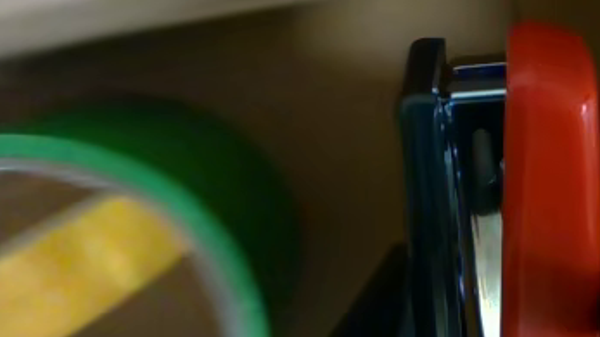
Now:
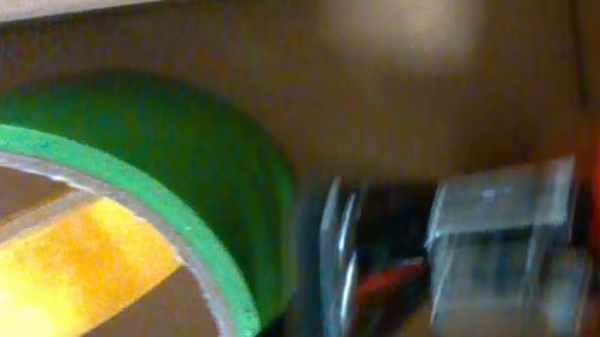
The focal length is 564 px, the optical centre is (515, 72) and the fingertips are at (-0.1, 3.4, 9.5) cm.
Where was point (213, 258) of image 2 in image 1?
[213, 241]
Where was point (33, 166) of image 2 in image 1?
[61, 170]
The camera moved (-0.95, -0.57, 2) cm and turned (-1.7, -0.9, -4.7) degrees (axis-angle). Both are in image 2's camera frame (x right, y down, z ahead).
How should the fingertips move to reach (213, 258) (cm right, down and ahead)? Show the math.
Match in image 1: (213, 241)
Lens distortion: small
Corrected for the turn = (213, 241) rotated by (1.7, 0.9, 4.7) degrees = (215, 197)
Parallax in y = 197 - 258 = -61 px
Pixels from centre = 197 - 72 = 125 px
Depth = (focal length * move down - pixels from centre * move ahead) / parallax = (564 * (-0.57) - 125 * 2) / (-61) = (-321.48 - 250) / (-61) = -571.48 / (-61) = 9.4 cm
Right of the camera = (x - centre x) * depth / focal length = (213 - 515) * 9.4 / 564 = -5.0 cm
Down from the camera = (y - centre y) * depth / focal length = (258 - 72) * 9.4 / 564 = 3.1 cm
From the fingertips = (right, down, depth) - fingertips = (-5.0, 3.1, 9.4) - (-0.1, 3.4, 9.5) = (-4.9, -0.3, -0.1) cm
Is that point where the fingertips would close? maybe
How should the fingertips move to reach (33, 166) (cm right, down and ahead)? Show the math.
Match in image 1: (61, 170)
Lens distortion: small
Corrected for the turn = (61, 170) rotated by (1.7, 0.9, 4.7) degrees = (71, 115)
Parallax in y = 115 - 166 = -51 px
Pixels from centre = 115 - 72 = 43 px
Depth = (focal length * move down - pixels from centre * move ahead) / parallax = (564 * (-0.57) - 43 * 2) / (-51) = (-321.48 - 86) / (-51) = -407.48 / (-51) = 8.0 cm
Right of the camera = (x - centre x) * depth / focal length = (33 - 515) * 8.0 / 564 = -6.8 cm
Down from the camera = (y - centre y) * depth / focal length = (166 - 72) * 8.0 / 564 = 1.3 cm
From the fingertips = (right, down, depth) - fingertips = (-6.8, 1.3, 8.0) - (-0.1, 3.4, 9.5) = (-6.7, -2.1, -1.5) cm
Is that point where the fingertips would close? no
